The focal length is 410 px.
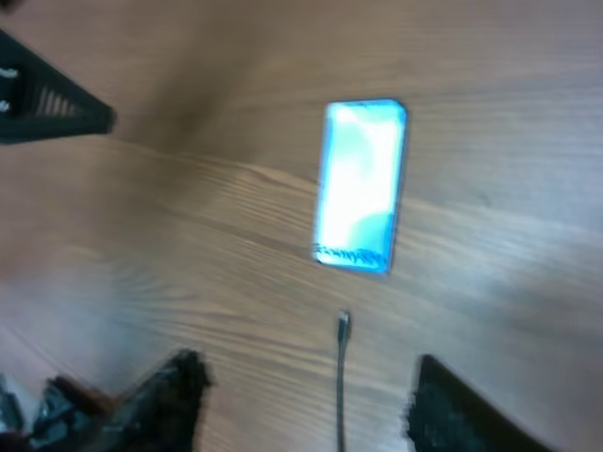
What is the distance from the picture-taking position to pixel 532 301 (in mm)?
313

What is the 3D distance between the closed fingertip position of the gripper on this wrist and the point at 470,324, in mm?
281

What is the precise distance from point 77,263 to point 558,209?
2.067 ft

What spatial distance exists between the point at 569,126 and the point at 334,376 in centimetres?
29.7

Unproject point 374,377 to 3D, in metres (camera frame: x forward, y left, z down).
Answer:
(0.375, -0.068, 0.140)

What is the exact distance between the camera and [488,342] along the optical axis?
12.90 inches

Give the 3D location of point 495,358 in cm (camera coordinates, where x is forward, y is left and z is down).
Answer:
(32.4, -15.7, 10.7)

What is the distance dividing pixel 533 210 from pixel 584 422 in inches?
6.32

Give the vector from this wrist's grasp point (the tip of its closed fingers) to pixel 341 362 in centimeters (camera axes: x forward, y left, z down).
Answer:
(29.8, -3.6, 9.7)

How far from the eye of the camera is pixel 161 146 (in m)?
0.55

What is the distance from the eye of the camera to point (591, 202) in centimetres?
29.7

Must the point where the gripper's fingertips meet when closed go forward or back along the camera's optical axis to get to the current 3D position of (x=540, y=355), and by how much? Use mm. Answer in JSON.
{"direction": "forward", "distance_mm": 213}

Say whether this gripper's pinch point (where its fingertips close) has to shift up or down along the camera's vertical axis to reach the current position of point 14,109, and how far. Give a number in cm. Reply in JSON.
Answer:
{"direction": "up", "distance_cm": 11.0}

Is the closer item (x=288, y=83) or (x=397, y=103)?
(x=397, y=103)

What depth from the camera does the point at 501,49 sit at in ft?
1.10

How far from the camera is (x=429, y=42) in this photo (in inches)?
14.49

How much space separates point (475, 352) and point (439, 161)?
0.17 metres

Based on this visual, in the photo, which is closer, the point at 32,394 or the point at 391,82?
the point at 391,82

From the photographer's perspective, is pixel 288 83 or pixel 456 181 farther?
pixel 288 83

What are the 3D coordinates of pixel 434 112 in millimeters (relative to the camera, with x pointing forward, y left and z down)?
(361, -119, -102)

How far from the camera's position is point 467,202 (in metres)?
0.34

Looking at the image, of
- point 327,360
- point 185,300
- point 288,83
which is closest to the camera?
point 327,360

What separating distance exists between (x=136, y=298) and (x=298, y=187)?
11.19 inches

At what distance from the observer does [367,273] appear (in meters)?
0.39

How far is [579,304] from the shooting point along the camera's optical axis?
29.7cm

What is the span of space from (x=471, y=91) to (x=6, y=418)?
0.86 meters

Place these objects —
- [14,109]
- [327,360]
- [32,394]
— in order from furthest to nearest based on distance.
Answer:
1. [32,394]
2. [327,360]
3. [14,109]
